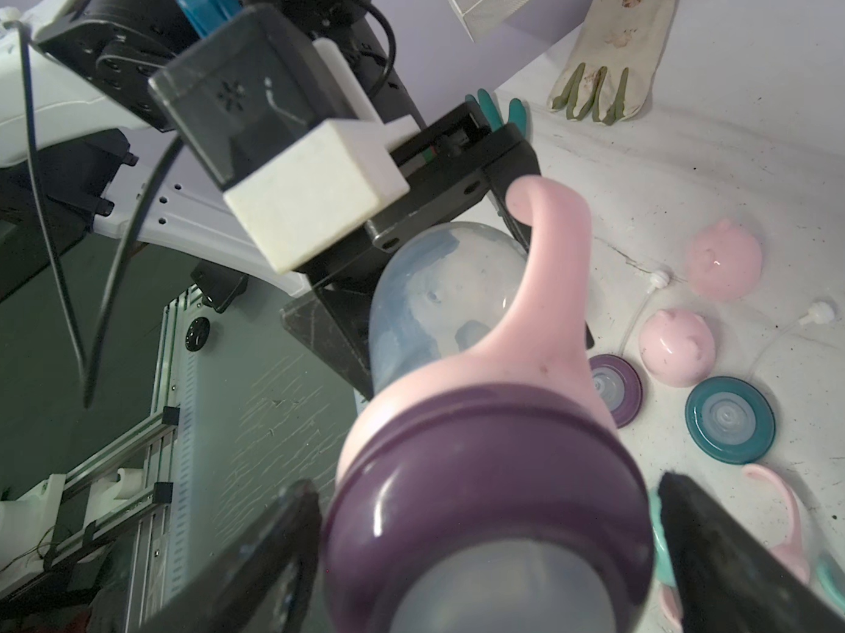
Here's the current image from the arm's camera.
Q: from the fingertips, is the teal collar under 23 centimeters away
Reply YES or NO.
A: NO
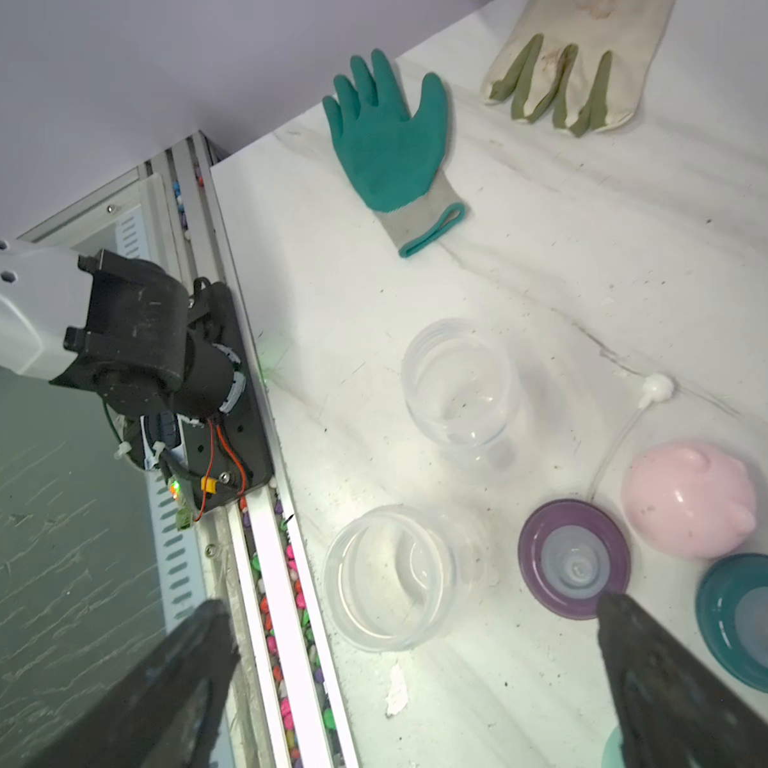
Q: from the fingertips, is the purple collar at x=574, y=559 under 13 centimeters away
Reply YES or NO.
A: NO
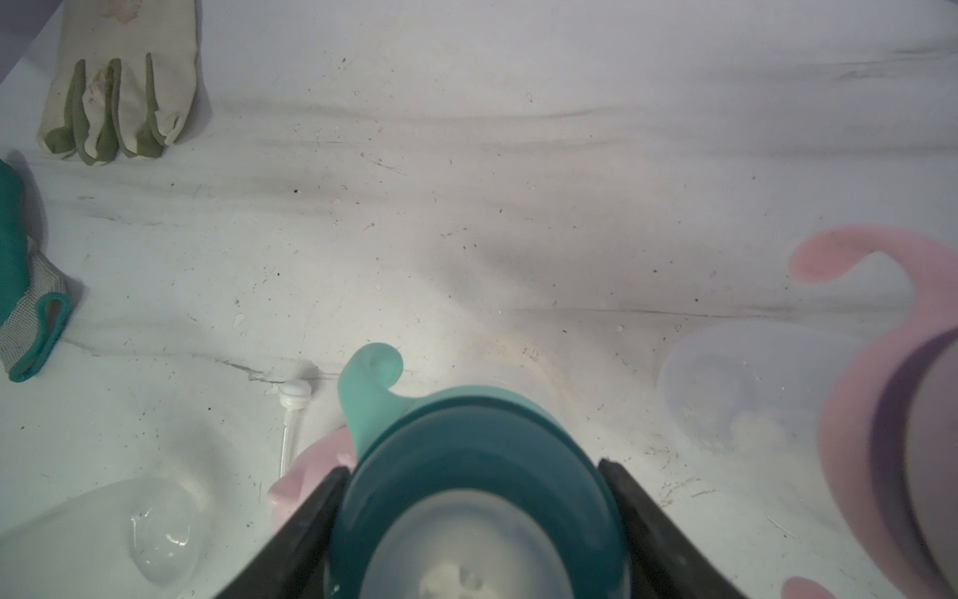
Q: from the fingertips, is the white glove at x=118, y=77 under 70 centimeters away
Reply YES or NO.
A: YES
